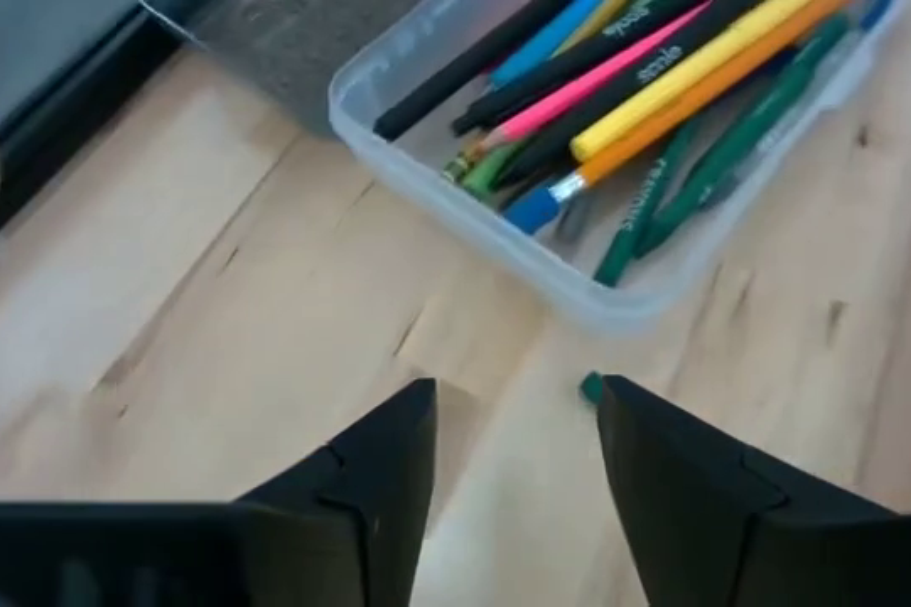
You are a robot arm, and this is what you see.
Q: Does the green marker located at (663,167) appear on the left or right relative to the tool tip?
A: right
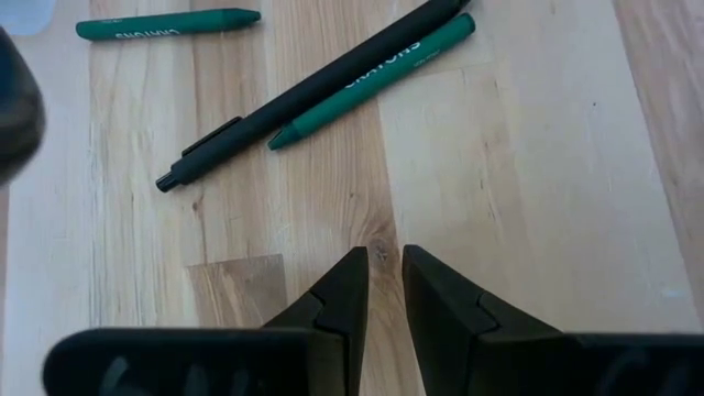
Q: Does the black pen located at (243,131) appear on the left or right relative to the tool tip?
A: left
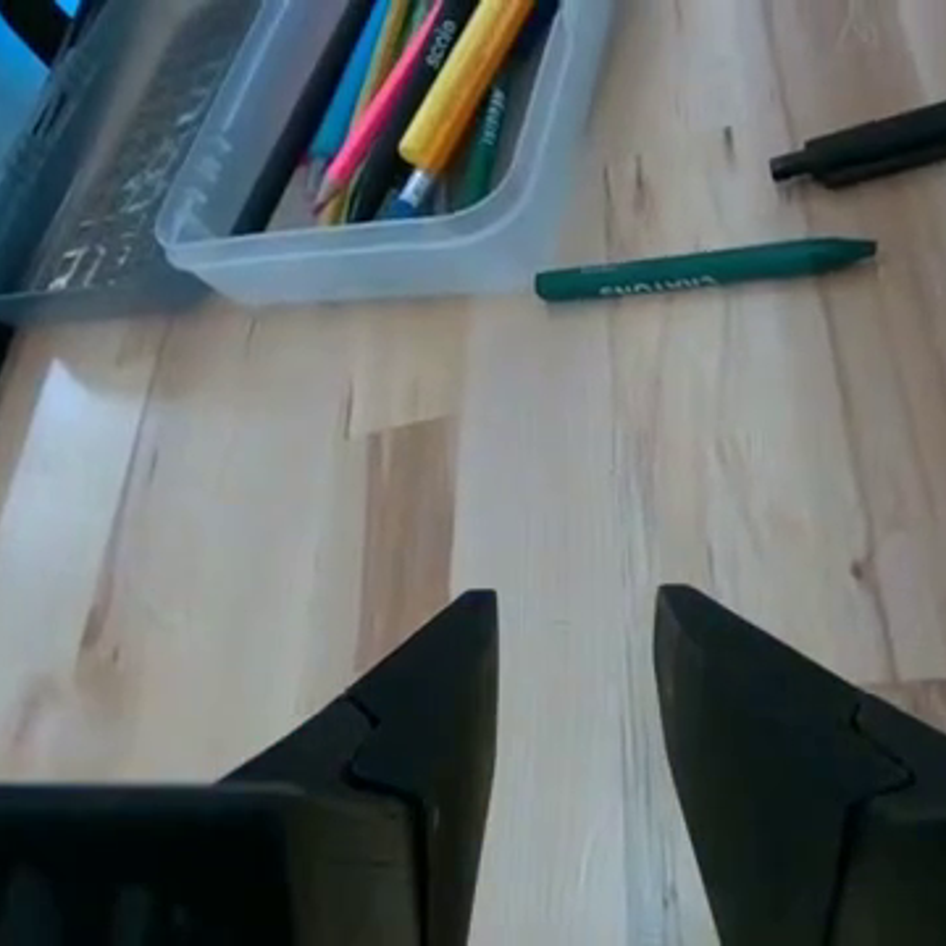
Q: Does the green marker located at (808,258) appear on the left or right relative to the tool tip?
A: right
